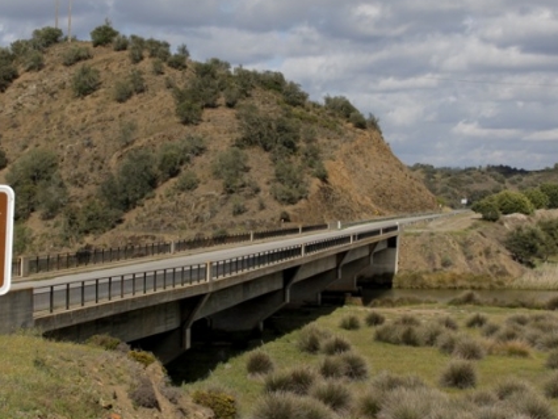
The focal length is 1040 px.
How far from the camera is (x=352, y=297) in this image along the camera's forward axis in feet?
199

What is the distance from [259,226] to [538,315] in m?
33.6

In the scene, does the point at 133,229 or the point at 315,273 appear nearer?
the point at 315,273

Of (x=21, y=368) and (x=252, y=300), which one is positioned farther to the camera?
(x=252, y=300)

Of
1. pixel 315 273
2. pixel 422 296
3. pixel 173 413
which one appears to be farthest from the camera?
pixel 422 296

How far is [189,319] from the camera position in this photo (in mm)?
31036

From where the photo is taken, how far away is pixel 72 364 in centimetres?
1665

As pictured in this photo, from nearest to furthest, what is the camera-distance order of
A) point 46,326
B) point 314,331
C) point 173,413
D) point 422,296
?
point 173,413 < point 46,326 < point 314,331 < point 422,296

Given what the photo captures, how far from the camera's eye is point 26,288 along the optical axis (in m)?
20.4

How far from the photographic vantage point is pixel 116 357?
19.3 m

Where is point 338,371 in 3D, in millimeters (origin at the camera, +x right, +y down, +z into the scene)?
(1692, 4653, 30141)

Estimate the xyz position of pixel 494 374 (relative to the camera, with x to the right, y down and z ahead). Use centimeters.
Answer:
(646, 498, 3171)

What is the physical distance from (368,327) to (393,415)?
22243 millimetres

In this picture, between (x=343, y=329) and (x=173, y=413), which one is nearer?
(x=173, y=413)

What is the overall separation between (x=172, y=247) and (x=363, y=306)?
1148cm

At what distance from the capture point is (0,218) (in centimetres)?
554

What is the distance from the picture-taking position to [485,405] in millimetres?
24739

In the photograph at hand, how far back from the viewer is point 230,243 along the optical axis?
6062 centimetres

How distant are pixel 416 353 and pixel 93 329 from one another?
1588 cm

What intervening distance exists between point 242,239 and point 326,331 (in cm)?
2331

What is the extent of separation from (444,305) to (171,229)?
24.8 metres

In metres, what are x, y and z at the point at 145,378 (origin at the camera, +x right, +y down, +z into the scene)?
(-2.34, 2.95, 18.07)

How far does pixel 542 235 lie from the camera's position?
8006 cm
